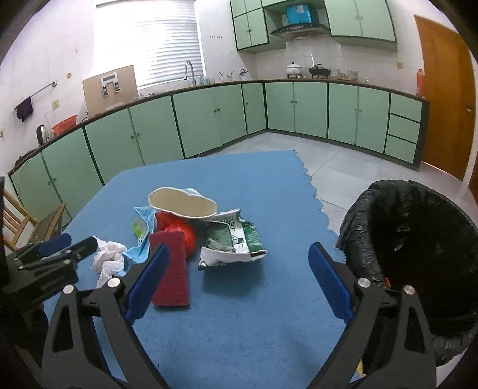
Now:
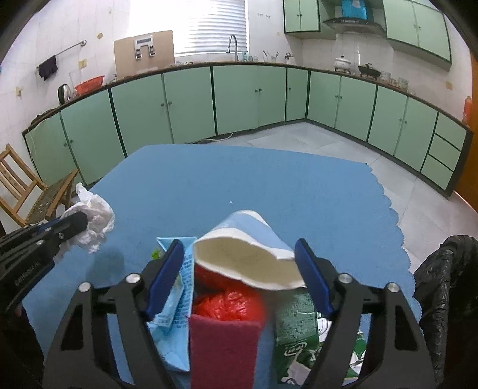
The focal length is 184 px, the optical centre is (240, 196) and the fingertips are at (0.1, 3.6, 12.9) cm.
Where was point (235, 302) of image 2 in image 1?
[174, 227]
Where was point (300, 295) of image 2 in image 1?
[220, 230]
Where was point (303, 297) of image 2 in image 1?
[223, 231]
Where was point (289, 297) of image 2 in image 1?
[213, 231]
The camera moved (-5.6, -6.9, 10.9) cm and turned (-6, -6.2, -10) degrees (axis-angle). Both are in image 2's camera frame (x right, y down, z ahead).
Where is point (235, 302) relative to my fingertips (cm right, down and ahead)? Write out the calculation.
In image 1: (174, 227)
Lens distortion: too large to triangulate
Depth ≈ 11.2 cm
Right of the camera ≈ -0.3 cm
Down from the camera ≈ 7.3 cm
Offset = (right, down, depth) − fingertips = (-0.3, 7.3, 11.2) − (0.1, 3.6, 12.9) = (-0.4, 3.7, -1.7) cm
Between the fingers? no
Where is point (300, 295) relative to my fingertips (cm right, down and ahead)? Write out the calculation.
In image 1: (220, 230)
Lens distortion: too large to triangulate
Depth ≈ 13.5 cm
Right of the camera ≈ 5.1 cm
Down from the camera ≈ 8.5 cm
Offset = (right, down, depth) − fingertips = (5.1, 8.5, 13.5) − (0.1, 3.6, 12.9) = (5.0, 4.9, 0.6) cm
Between the fingers? no
